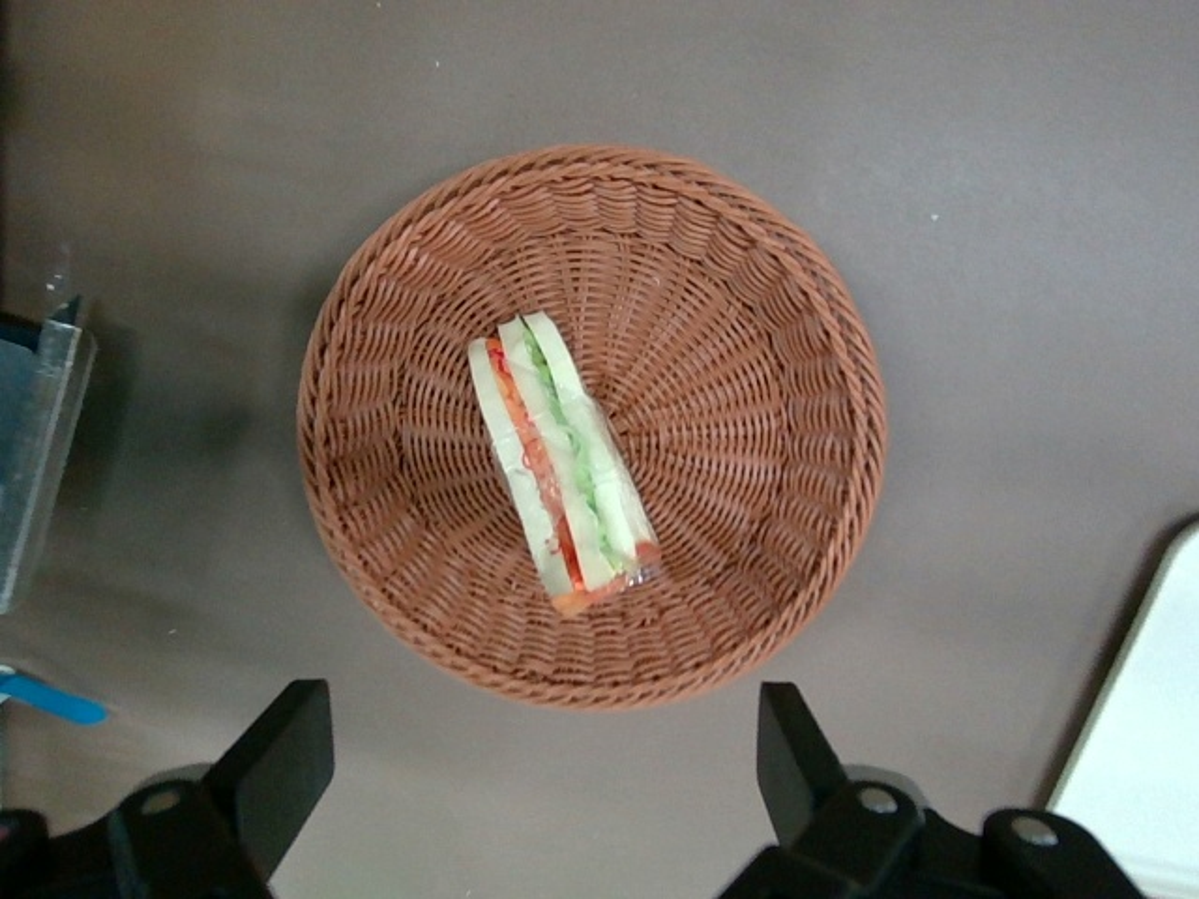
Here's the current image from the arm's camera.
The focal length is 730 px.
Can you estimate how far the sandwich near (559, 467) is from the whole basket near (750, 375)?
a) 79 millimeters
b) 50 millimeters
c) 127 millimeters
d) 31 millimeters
c
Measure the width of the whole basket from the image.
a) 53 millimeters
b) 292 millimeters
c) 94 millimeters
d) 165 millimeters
b
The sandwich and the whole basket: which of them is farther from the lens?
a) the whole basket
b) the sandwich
a
